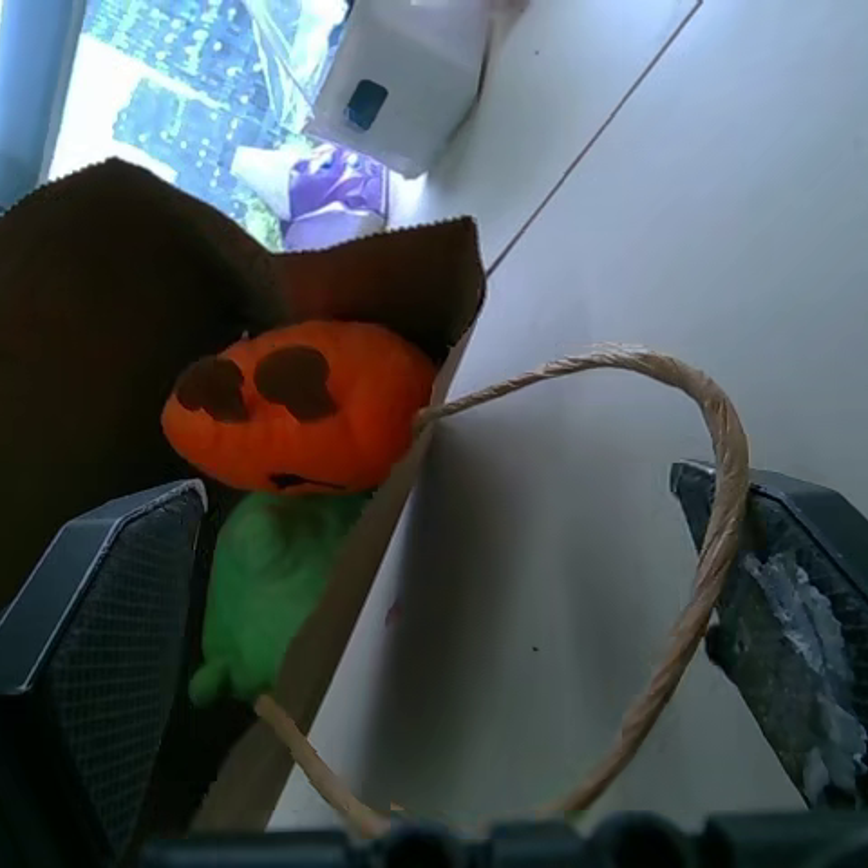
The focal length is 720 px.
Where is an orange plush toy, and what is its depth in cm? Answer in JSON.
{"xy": [304, 407], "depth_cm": 20.4}
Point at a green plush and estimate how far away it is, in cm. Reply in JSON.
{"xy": [279, 541], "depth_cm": 22.4}
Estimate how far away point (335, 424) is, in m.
0.203
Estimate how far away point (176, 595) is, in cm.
9.2
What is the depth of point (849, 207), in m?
0.146
